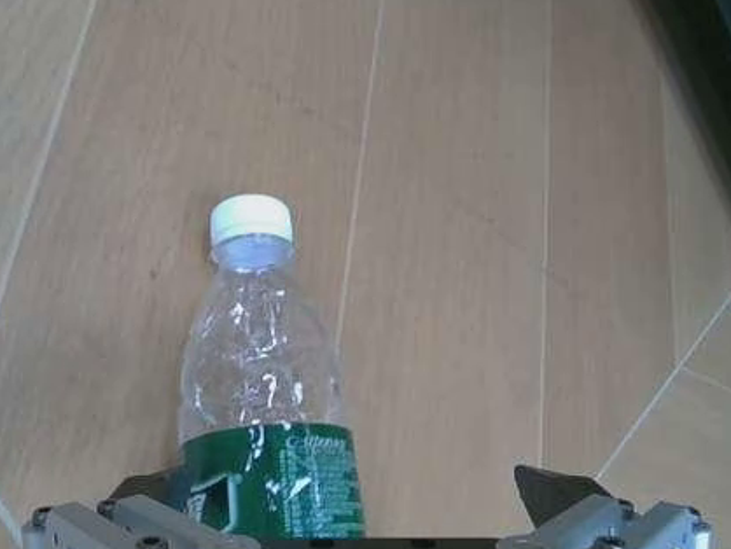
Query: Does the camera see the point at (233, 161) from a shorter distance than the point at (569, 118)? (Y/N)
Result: Y
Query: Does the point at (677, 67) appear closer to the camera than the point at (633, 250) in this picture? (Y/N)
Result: N
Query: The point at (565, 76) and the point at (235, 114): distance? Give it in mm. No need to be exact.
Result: 275
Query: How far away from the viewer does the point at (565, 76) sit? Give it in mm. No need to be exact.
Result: 496
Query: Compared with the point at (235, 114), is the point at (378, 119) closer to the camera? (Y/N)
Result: N
